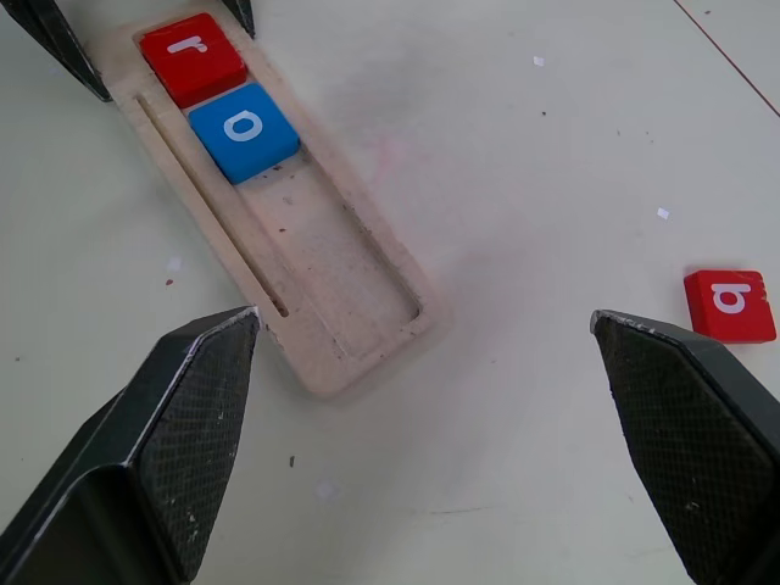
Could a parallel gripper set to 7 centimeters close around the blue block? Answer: yes
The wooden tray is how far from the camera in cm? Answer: 18.1
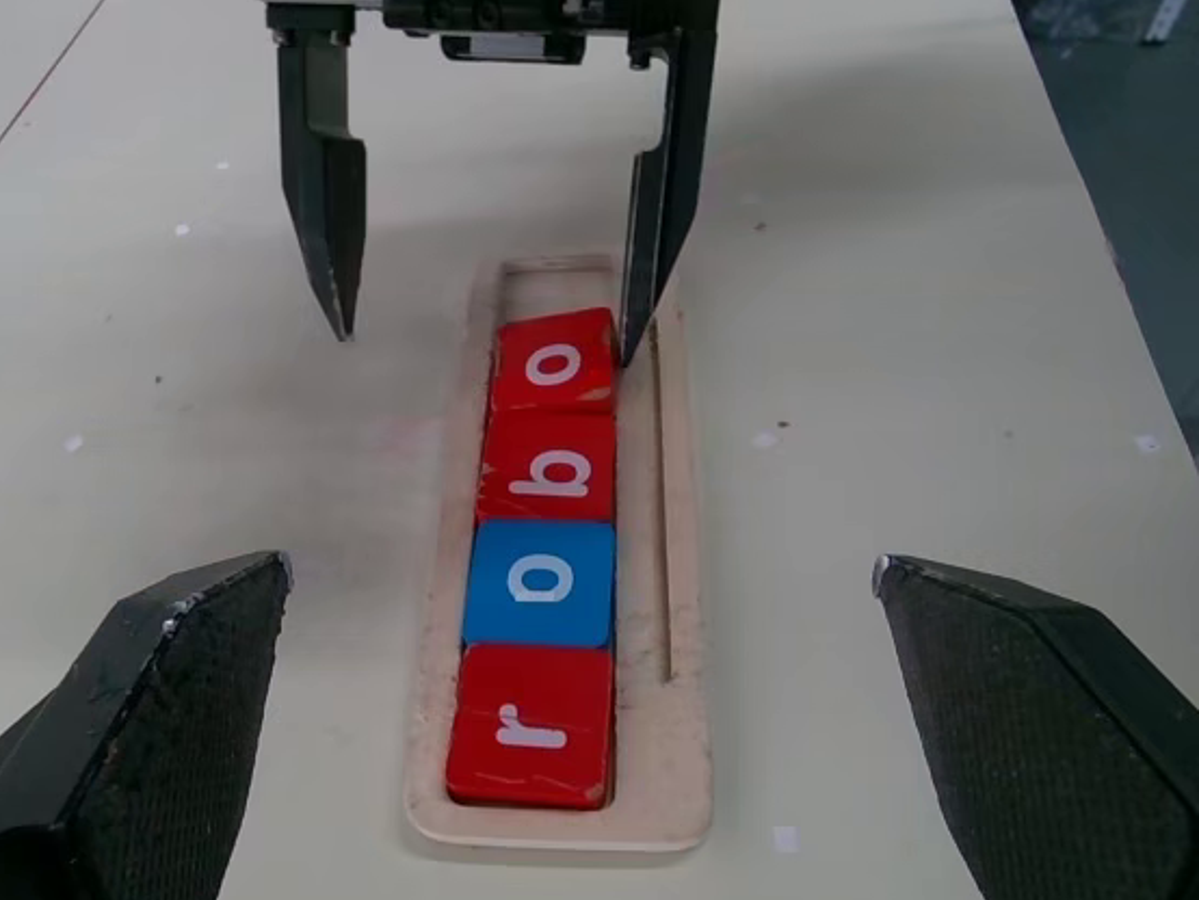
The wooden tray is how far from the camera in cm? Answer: 15.6
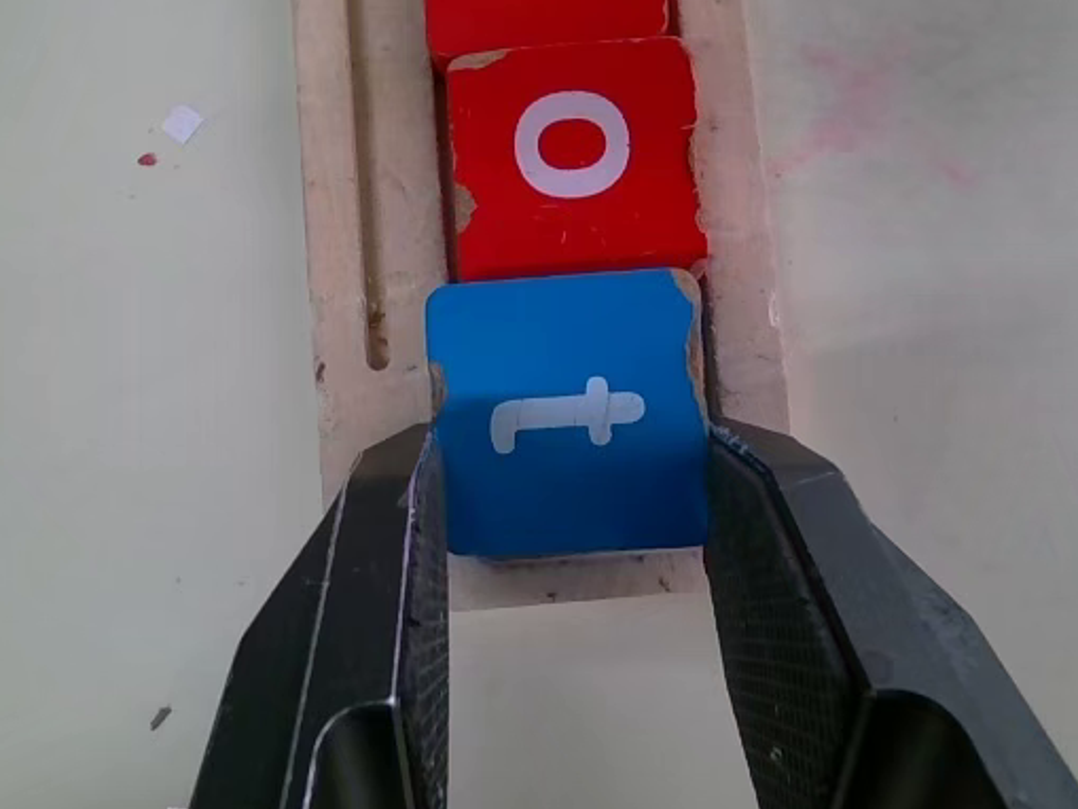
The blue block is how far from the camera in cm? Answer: 9.0
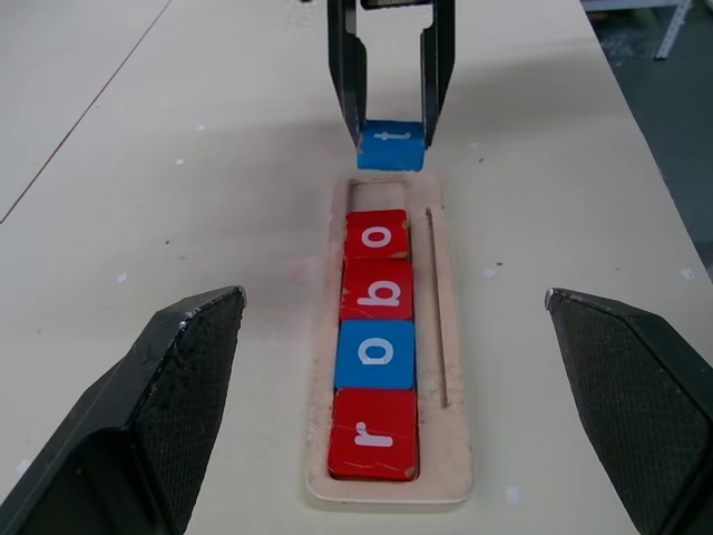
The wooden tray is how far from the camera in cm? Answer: 14.6
